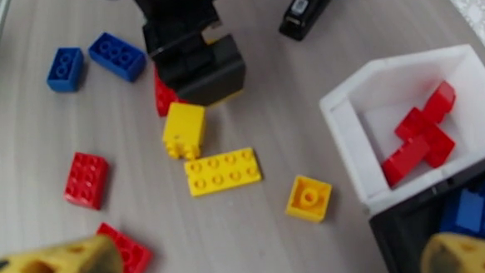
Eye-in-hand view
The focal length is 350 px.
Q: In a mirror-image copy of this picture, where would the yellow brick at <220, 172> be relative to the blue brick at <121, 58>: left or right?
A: left
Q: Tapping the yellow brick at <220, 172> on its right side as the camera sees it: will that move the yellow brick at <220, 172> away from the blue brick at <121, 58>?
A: no
